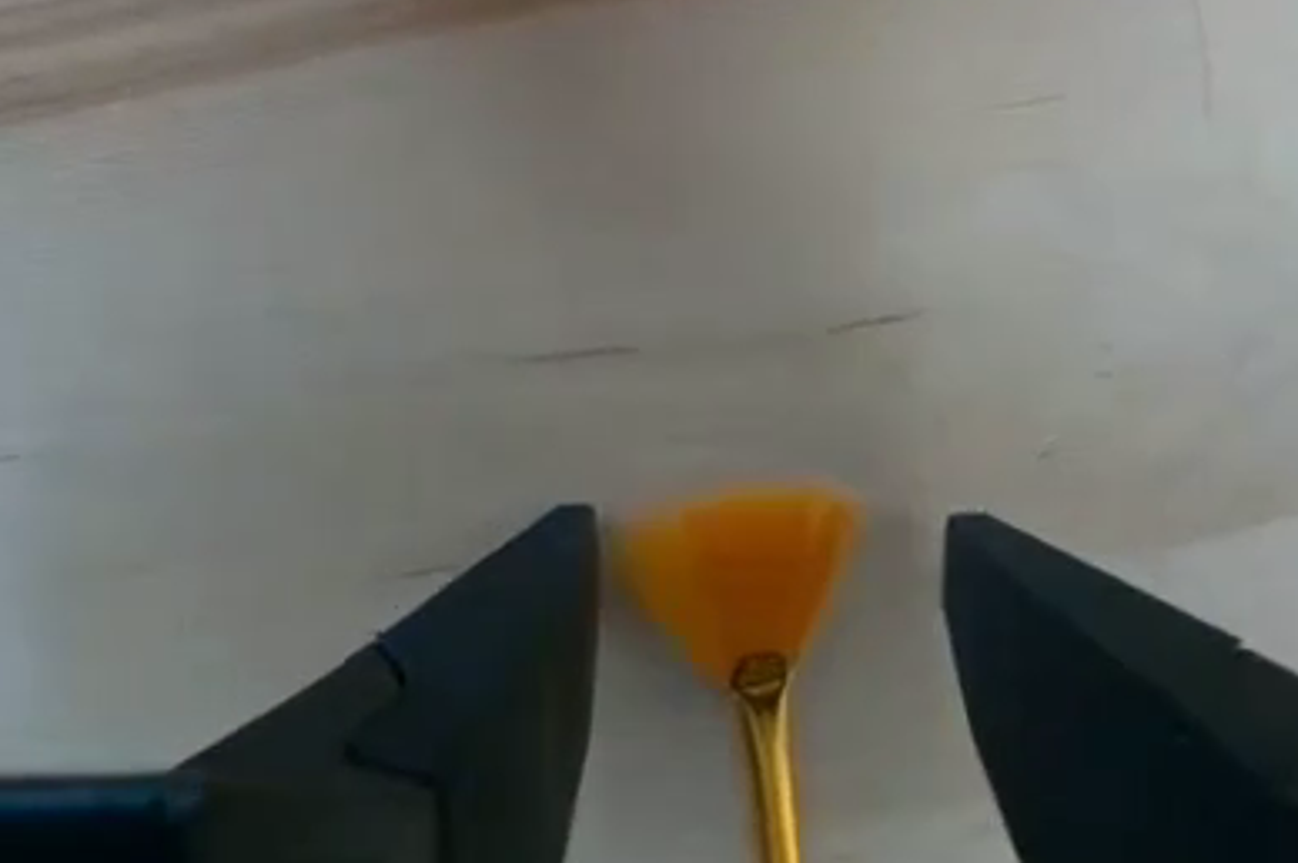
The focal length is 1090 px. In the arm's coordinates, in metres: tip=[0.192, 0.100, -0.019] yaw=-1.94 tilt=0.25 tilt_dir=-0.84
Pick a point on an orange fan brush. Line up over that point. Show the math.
Orange fan brush: pixel (744, 587)
Spot straight below the gripper: (775, 553)
Error right in the picture ≈ -0.006 m
Error up in the picture ≈ 0.003 m
Picture right, in the arm's axes = (cos(yaw), sin(yaw)) = (cos(-1.94), sin(-1.94)) = (-0.361, -0.933)
Picture up, in the arm's axes = (-sin(yaw), cos(yaw)) = (0.933, -0.361)
Move = error right × picture right + error up × picture up = -0.006 × (-0.361, -0.933) + 0.003 × (0.933, -0.361) = (0.005, 0.005) m
Goal = tip + move = (0.192, 0.100) + (0.005, 0.005) = (0.197, 0.105) m
Distance to move = √(0.005² + 0.005²) = 0.007 m
Lined up before moving (within 0.02 m)? 0.007 < 0.02, so yes
